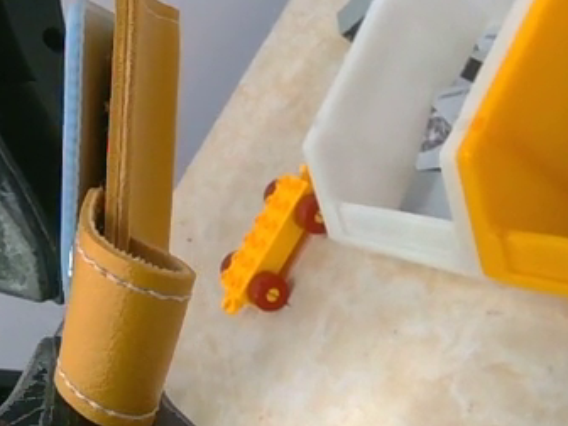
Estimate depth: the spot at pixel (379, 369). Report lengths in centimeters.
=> Approximately 44.0 cm.
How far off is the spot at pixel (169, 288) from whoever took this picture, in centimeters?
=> Depth: 8.8 cm.
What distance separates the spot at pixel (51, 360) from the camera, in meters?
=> 0.118 m from the camera.
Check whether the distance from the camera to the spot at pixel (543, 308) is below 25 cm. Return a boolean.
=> false
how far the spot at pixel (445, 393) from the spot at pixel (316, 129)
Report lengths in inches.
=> Approximately 6.5 in.
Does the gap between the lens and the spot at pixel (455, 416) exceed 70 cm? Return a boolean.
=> false
